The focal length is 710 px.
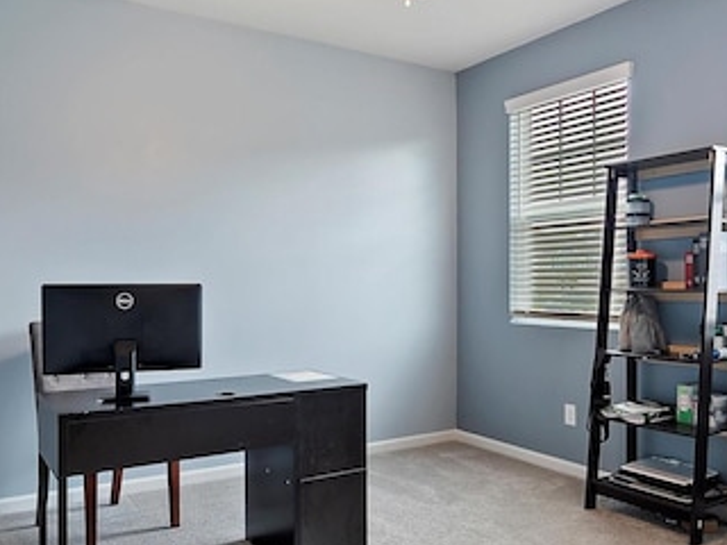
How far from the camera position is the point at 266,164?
4.27 meters

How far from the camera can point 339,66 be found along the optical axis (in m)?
4.58

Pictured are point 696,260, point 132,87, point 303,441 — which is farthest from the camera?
point 132,87

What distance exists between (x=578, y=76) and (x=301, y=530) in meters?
2.98

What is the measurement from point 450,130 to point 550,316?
5.15 ft

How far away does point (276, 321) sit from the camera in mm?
4269

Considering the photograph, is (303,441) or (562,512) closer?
(303,441)

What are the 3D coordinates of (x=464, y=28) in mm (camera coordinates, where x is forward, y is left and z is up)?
(4262, -596, 1435)

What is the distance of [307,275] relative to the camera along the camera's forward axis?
440cm

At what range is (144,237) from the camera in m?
3.86

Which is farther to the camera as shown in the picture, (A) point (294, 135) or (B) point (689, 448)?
(A) point (294, 135)

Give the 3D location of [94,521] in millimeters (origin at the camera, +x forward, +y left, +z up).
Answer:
(2936, 1135, -1051)

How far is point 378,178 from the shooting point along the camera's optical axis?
186 inches

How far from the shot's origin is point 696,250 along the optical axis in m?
3.27

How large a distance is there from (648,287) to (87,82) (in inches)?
119

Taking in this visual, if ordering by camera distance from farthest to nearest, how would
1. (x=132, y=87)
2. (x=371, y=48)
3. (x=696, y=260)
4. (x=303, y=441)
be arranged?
1. (x=371, y=48)
2. (x=132, y=87)
3. (x=696, y=260)
4. (x=303, y=441)

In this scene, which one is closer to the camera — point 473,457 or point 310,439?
point 310,439

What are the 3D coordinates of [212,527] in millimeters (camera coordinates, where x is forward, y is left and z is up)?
(3229, 700, -1187)

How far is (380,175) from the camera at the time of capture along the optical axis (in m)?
4.73

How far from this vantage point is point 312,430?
9.01 feet

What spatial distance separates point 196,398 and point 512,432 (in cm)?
258

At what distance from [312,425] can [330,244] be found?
1.91 meters

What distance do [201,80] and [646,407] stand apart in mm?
2954
